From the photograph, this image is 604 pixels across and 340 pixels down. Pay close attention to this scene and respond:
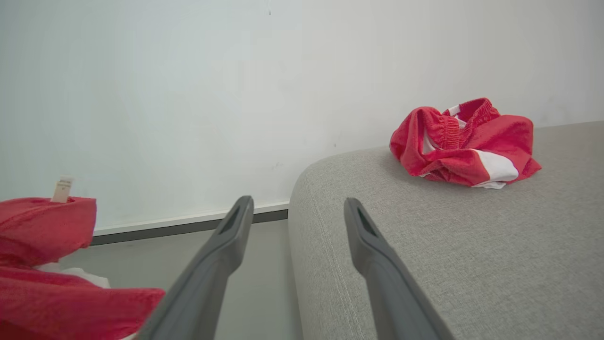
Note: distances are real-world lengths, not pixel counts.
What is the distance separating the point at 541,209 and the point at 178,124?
28.12 inches

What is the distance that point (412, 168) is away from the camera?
0.958 feet

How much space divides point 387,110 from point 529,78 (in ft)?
1.494

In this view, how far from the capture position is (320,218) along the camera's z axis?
1.055 ft

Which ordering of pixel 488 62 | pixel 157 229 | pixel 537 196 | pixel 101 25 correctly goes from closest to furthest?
pixel 537 196 < pixel 101 25 < pixel 488 62 < pixel 157 229

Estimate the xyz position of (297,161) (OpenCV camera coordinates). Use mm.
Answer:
(-8, -82, 710)

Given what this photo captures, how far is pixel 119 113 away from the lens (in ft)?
1.866

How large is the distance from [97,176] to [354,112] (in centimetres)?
76.1

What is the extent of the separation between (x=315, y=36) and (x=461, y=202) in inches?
19.45

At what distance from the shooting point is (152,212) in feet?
2.404

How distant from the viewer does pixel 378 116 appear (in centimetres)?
66.8

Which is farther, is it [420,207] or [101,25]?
[101,25]

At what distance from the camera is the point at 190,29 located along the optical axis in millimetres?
502

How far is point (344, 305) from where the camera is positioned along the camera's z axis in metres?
0.220

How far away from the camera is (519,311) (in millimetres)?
161

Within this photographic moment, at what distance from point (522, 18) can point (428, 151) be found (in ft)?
2.110

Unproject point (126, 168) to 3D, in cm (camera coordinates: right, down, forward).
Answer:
(-49.7, -5.7, 64.6)

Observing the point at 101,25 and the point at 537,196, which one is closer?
the point at 537,196

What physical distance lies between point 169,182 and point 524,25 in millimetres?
1085

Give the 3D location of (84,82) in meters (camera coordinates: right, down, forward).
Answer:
(-0.512, -0.251, 0.521)

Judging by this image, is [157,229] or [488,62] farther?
[157,229]

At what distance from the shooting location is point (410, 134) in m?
0.279

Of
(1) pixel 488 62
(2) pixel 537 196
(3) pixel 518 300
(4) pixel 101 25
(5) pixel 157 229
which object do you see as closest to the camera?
(3) pixel 518 300
